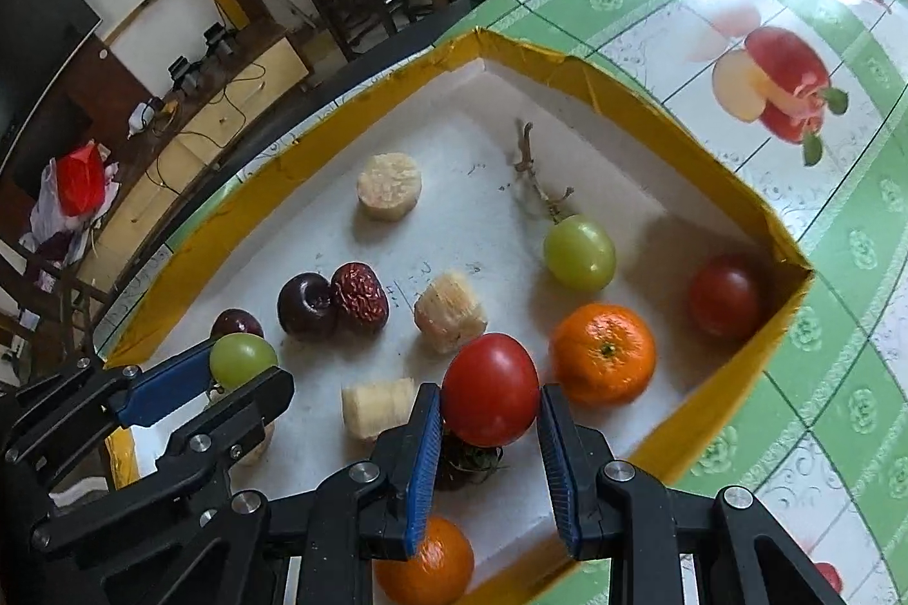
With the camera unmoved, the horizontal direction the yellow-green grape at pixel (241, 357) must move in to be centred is right.
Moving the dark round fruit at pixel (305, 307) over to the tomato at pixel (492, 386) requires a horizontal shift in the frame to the right.
